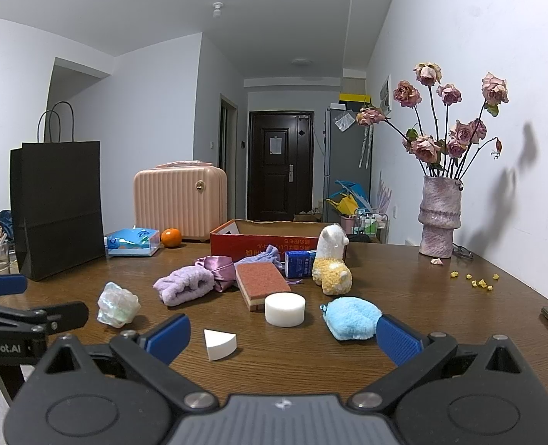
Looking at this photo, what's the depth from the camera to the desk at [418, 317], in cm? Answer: 40.2 cm.
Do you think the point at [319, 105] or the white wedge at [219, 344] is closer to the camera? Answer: The white wedge at [219, 344].
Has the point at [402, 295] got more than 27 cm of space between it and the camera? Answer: Yes.
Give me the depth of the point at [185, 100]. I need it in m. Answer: 2.932 m.
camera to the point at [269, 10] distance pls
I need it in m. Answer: 2.368 m.
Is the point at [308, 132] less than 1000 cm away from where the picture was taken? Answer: Yes.
